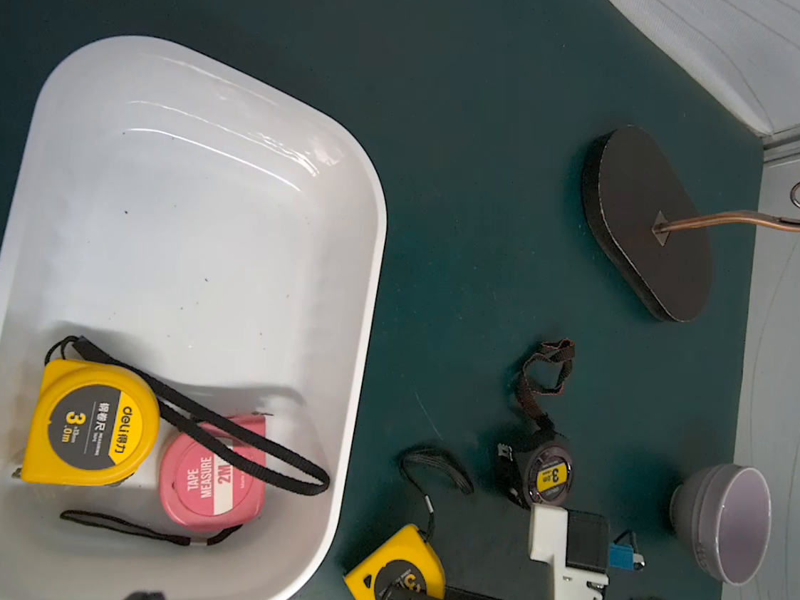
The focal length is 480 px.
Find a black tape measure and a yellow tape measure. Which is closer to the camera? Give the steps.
Black tape measure: pixel (535, 467), depth ≈ 37.8 cm
Yellow tape measure: pixel (93, 428), depth ≈ 23.2 cm
Compare the depths: 23.2 < 37.8
Answer: yellow tape measure
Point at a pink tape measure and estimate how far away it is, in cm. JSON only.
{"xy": [212, 497], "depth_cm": 26.6}
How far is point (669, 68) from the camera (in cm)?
51.7
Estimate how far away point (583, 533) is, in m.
0.28
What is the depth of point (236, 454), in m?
0.26
